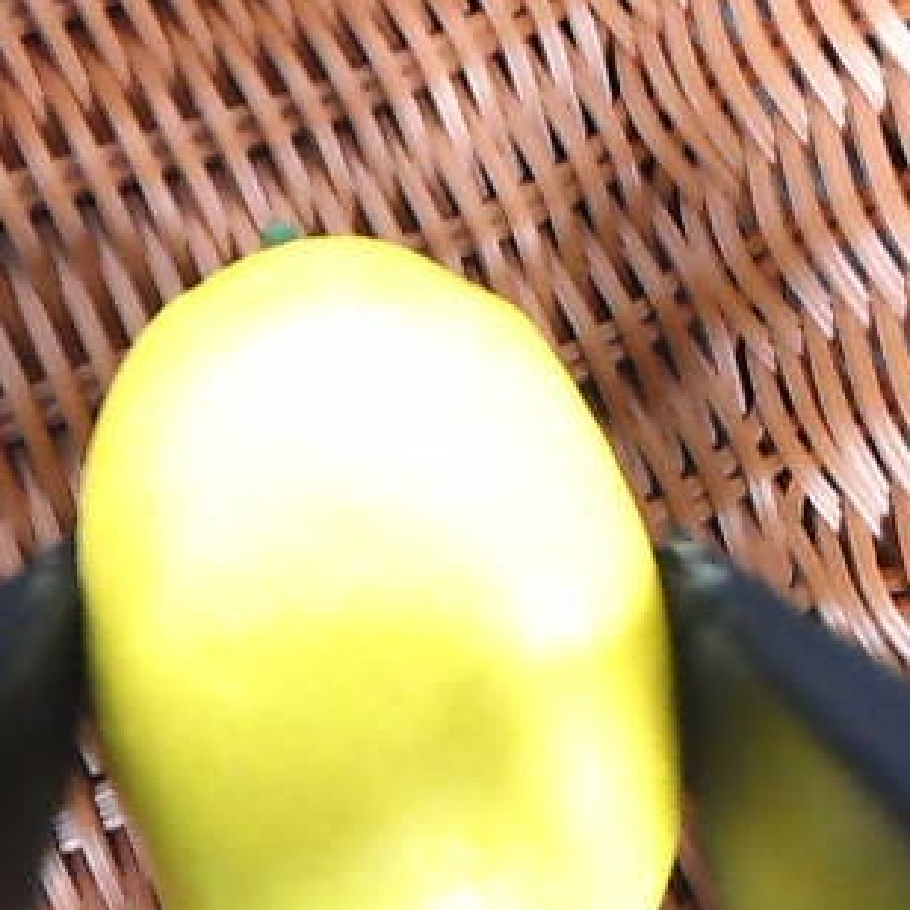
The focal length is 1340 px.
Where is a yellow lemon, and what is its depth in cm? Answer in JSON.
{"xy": [376, 636], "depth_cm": 10.7}
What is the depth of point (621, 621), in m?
0.114
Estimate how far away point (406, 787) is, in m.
0.107
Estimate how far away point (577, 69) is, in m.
0.171
